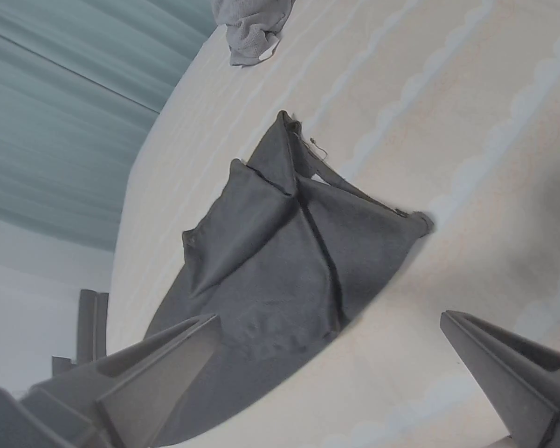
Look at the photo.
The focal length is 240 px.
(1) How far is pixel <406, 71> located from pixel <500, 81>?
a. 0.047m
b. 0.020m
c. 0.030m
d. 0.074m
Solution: d
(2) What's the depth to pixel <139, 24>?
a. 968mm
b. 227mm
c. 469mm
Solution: a
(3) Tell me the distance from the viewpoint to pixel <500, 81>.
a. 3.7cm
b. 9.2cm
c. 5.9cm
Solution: b
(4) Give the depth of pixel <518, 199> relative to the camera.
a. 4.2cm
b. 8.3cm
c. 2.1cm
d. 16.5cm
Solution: b
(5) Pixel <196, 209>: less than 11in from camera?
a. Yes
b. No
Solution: b
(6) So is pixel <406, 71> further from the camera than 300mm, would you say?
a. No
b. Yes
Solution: a
